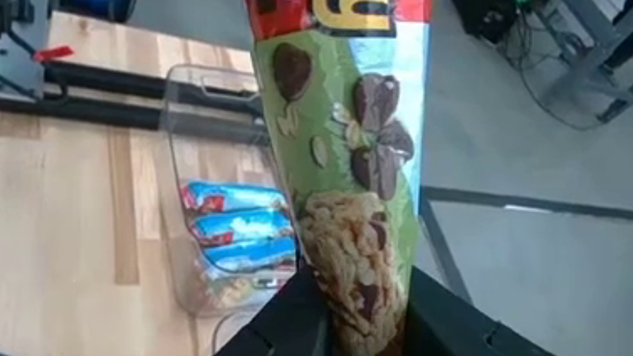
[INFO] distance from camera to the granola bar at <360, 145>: 7.8 centimetres.
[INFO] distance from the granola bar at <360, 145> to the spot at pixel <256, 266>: 49.7 centimetres.
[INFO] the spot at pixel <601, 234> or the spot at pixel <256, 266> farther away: The spot at pixel <601, 234>.
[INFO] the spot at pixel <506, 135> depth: 286.3 centimetres.
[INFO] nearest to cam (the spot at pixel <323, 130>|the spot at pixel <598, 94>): The spot at pixel <323, 130>.
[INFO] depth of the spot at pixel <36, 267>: 48.4 centimetres.
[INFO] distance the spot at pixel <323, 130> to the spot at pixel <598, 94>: 407.1 centimetres.
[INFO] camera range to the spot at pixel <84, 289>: 49.2 centimetres.
